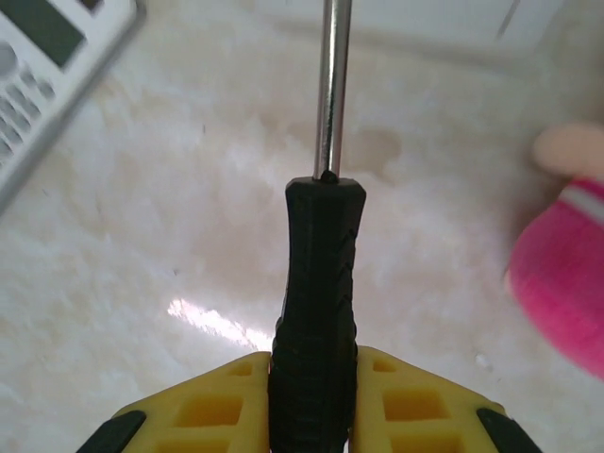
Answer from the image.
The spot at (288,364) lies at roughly 7.3 cm from the camera.
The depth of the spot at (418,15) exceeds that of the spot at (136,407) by 8.7 cm.
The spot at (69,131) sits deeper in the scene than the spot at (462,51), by 3.3 cm.
